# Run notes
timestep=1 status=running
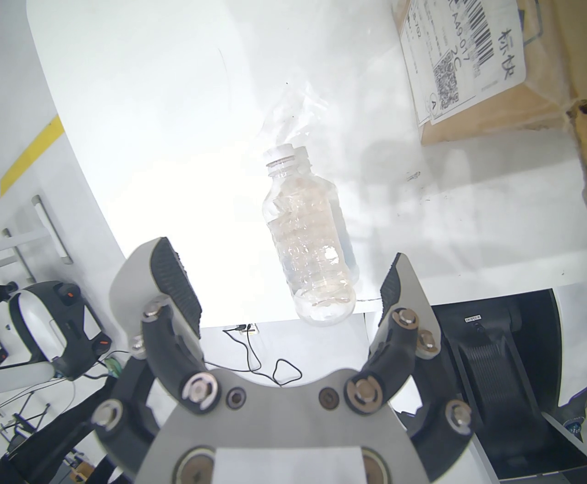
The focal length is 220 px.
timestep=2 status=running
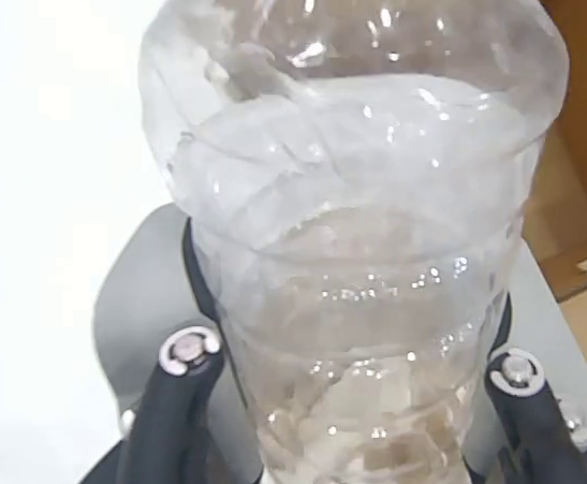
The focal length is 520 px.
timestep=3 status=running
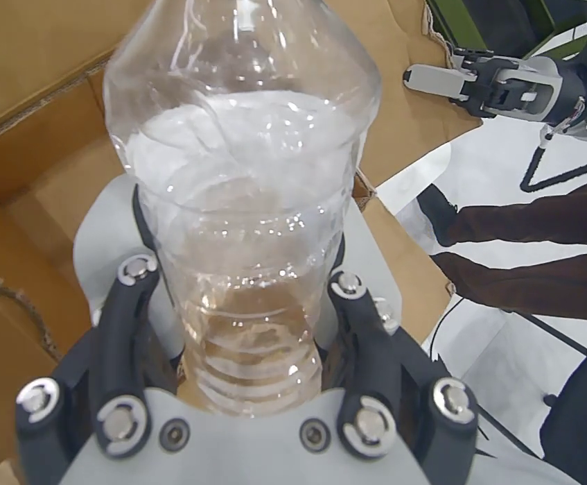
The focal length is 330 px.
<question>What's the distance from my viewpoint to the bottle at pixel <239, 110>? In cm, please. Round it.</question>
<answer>7cm</answer>
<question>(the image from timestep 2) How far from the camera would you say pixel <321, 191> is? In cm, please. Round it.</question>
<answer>8cm</answer>
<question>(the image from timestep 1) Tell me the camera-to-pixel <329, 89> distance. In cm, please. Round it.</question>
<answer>20cm</answer>
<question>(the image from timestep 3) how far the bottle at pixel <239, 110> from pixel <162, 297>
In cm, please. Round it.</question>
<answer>6cm</answer>
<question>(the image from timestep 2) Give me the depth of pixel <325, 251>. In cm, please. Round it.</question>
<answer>8cm</answer>
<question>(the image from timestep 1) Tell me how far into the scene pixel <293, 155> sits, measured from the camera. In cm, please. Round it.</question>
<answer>20cm</answer>
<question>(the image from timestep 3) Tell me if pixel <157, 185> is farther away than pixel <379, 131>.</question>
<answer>no</answer>
